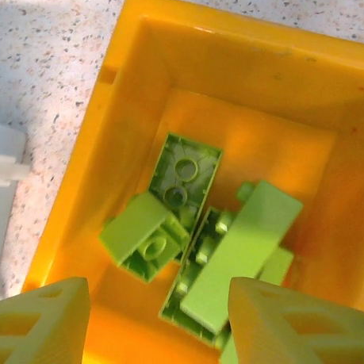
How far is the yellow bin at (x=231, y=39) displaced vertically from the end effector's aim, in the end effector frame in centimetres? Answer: 7 up
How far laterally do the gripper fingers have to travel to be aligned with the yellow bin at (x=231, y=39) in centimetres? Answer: 3 right
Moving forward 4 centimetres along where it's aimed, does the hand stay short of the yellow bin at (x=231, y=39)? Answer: Yes
